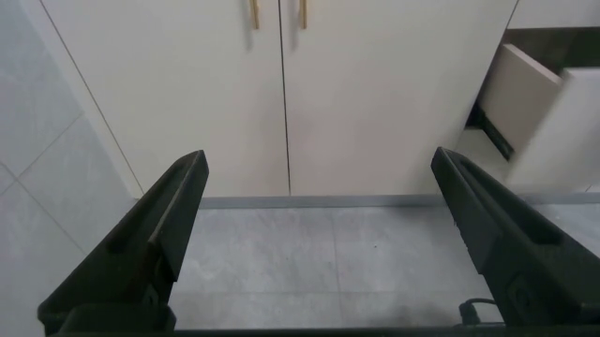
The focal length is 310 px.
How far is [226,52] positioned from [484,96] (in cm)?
53.6

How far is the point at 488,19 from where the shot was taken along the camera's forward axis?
1.727ft

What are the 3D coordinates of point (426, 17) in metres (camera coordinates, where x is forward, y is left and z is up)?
(0.523, -0.223, 0.270)

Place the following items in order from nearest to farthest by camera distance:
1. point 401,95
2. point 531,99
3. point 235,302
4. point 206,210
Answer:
point 531,99 < point 401,95 < point 235,302 < point 206,210

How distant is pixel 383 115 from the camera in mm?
664

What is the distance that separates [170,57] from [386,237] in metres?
0.713

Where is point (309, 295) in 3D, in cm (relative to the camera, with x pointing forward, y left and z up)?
(77.0, -3.1, -31.1)

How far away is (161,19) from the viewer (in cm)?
52.2

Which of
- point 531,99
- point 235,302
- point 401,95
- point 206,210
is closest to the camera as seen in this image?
point 531,99

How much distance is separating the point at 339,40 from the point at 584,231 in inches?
36.56

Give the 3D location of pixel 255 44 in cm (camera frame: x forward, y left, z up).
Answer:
(55.4, 7.7, 23.4)

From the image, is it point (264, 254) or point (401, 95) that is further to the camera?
point (264, 254)

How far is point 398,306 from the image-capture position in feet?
2.444

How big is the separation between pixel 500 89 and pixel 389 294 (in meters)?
0.530

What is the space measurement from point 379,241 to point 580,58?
0.602 metres

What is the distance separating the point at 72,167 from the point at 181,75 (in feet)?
0.980

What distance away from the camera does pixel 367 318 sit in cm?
72.6

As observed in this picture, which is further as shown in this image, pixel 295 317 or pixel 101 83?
pixel 295 317

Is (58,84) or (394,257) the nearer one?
(58,84)

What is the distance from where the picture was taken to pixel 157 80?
1.974 feet

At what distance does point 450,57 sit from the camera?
0.573 metres

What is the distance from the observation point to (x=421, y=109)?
0.655 metres

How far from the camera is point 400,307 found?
74.3cm
